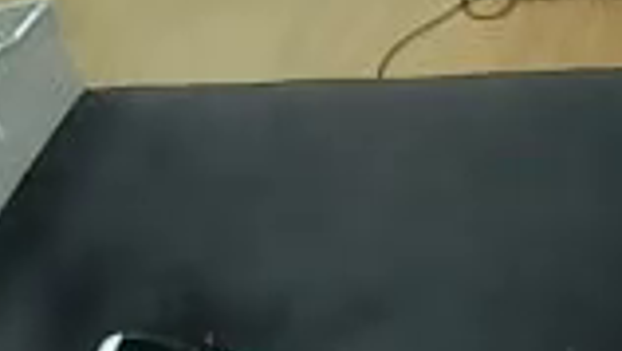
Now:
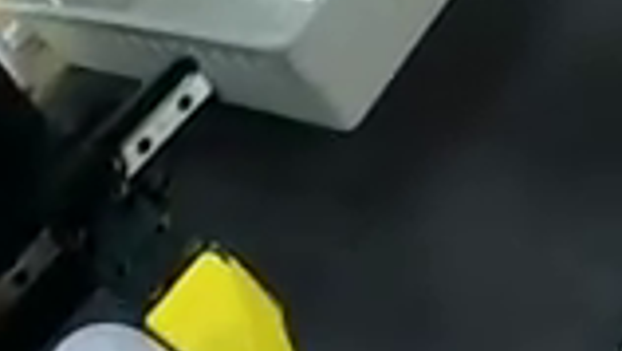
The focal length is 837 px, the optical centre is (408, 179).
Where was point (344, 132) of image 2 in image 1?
out of view
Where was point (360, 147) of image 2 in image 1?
out of view
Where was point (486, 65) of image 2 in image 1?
[18, 251]
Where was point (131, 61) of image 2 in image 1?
out of view
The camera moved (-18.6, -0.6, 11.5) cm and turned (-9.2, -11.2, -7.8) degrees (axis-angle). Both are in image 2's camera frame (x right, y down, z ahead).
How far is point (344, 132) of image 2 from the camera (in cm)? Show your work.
In image 1: out of view, so can't triangulate
Estimated depth ≈ 42.6 cm
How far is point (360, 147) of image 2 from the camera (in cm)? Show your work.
In image 1: out of view, so can't triangulate
Estimated depth ≈ 41.4 cm
